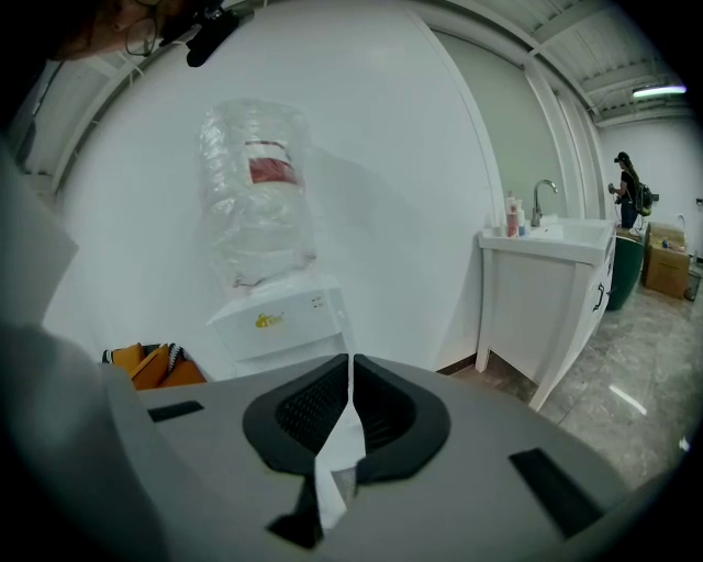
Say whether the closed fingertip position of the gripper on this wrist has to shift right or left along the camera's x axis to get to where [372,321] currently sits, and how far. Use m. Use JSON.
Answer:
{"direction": "right", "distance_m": 0.088}

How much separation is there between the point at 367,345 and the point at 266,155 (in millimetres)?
753

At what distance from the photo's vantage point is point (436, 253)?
0.654 m

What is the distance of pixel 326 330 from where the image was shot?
0.317 metres

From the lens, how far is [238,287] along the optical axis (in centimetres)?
33.7

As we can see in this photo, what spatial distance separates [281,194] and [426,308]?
0.700m

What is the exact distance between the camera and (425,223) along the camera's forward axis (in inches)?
24.40

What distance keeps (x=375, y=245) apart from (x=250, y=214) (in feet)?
1.440

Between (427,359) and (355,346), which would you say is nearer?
(355,346)

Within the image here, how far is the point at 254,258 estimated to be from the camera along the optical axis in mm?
307

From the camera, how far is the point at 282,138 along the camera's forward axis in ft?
0.980

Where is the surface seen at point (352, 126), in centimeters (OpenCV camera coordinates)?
(-0.7, -57.1, 50.3)

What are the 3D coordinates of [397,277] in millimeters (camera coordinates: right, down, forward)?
(174, -1, 657)

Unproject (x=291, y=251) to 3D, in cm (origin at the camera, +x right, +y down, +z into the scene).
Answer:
(-13.7, -5.6, 35.2)

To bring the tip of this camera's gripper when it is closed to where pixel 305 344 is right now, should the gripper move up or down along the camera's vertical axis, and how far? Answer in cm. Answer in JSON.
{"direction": "down", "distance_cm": 9.1}

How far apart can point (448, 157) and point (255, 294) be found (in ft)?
2.839

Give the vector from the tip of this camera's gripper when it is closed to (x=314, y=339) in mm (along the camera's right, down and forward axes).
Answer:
(-71, 71, 208)

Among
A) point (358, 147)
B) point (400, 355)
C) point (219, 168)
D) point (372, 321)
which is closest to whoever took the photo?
point (219, 168)

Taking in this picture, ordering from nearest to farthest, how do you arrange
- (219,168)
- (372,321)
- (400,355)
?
(219,168)
(372,321)
(400,355)

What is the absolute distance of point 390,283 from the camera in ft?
2.167

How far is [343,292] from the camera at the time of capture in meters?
0.645

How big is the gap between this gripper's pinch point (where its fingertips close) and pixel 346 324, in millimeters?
224

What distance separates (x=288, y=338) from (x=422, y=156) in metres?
0.771

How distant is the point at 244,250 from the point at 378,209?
18.59 inches

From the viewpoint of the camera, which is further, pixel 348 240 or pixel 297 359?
pixel 348 240

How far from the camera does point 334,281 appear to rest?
341 mm

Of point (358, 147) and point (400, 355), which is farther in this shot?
point (400, 355)
